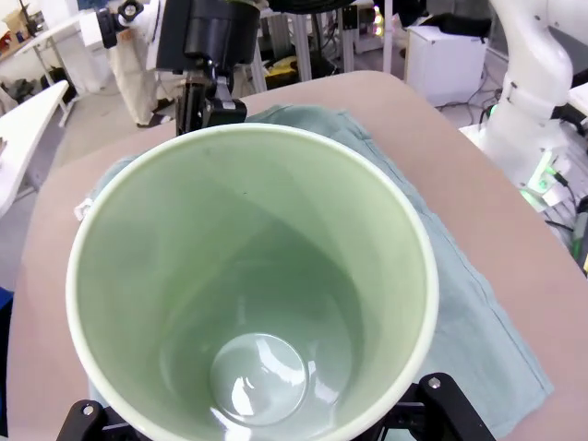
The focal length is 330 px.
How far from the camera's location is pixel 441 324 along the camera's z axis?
224 millimetres

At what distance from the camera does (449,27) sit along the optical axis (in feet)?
5.14

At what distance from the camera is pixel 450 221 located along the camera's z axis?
30.4 centimetres

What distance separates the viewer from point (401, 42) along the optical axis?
8.090ft

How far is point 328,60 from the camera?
6.443ft

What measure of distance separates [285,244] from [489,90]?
2617 millimetres

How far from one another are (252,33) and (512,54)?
0.40 meters

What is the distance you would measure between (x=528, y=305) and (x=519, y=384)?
0.238 feet

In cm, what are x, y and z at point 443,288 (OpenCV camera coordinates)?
(11.8, 5.3, 24.3)

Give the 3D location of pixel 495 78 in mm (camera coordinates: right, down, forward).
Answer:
(1625, -1146, 2189)

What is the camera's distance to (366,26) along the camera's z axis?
2.43 m

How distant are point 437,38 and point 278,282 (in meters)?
1.95

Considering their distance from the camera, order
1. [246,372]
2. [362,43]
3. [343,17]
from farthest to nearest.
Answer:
[362,43] > [343,17] > [246,372]

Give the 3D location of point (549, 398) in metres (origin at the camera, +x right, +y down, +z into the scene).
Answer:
(0.206, 0.140, 0.182)

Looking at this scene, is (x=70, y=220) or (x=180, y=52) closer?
(x=180, y=52)

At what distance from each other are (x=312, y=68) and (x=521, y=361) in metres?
2.03

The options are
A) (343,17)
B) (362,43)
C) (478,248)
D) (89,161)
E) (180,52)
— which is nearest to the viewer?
(180,52)

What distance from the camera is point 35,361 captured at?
0.791ft

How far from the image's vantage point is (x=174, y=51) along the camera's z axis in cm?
22.4

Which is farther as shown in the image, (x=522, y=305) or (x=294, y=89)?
(x=294, y=89)

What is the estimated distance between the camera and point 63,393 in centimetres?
22.1

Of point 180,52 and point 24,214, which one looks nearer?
point 180,52

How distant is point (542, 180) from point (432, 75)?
1567mm
